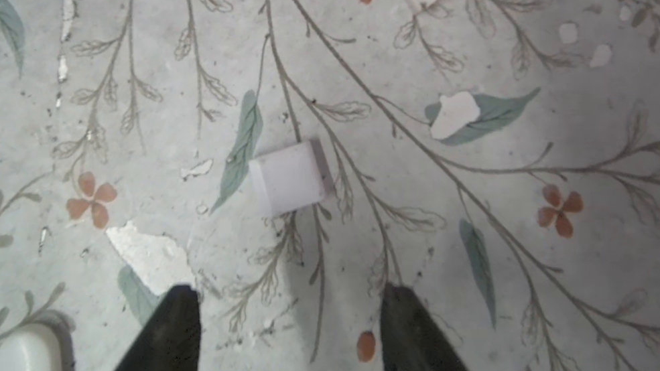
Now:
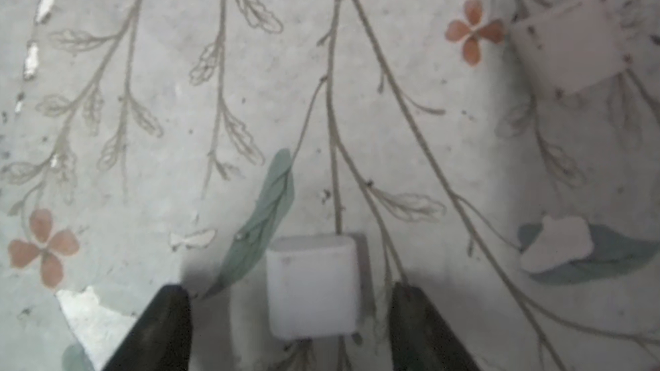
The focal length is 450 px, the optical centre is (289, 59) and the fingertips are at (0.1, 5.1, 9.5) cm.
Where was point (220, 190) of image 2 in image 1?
[210, 129]
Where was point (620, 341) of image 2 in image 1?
[516, 175]
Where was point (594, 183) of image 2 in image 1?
[470, 66]
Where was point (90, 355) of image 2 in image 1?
[137, 272]
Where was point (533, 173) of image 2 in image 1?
[425, 68]
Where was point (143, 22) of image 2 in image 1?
[135, 24]
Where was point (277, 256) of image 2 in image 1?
[256, 162]
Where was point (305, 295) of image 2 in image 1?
[280, 183]
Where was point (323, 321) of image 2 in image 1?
[298, 200]
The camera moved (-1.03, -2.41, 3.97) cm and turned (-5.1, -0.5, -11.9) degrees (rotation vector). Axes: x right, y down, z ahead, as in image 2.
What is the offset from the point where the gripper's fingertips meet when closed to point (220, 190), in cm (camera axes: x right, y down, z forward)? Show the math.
In image 1: (210, 129)
Lens distortion: small
With the camera's turn undone = (210, 129) rotated by (5.1, 0.5, 11.9) degrees = (206, 71)
Disparity in y = 71 - 190 = -119 px
Pixels from centre = 71 - 59 = 12 px
Depth = (focal length * move down - pixels from centre * move ahead) / disparity = (450 * (-2.41) - 12 * 3.97) / (-119) = (-1084.5 - 47.64) / (-119) = -1132.14 / (-119) = 9.5 cm
Right of the camera: about -1.5 cm
Down from the camera: about 2.6 cm
Offset = (right, down, depth) - fingertips = (-1.5, 2.6, 9.5) - (0.1, 5.1, 9.5) = (-1.6, -2.5, 0.0) cm
If I closed now, would that point be between the fingertips? no
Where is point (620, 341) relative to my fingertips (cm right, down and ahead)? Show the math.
In image 1: (516, 175)
Lens distortion: small
With the camera's turn undone = (516, 175) rotated by (5.1, 0.5, 11.9) degrees = (491, 177)
Disparity in y = 177 - 341 = -164 px
Pixels from centre = 177 - 59 = 118 px
Depth = (focal length * move down - pixels from centre * move ahead) / disparity = (450 * (-2.41) - 118 * 3.97) / (-164) = (-1084.5 - 468.46) / (-164) = -1552.96 / (-164) = 9.5 cm
Right of the camera: about 7.0 cm
Down from the camera: about 5.6 cm
Offset = (right, down, depth) - fingertips = (7.0, 5.6, 9.5) - (0.1, 5.1, 9.5) = (6.9, 0.5, 0.0) cm
If I closed now, would that point be between the fingertips? no
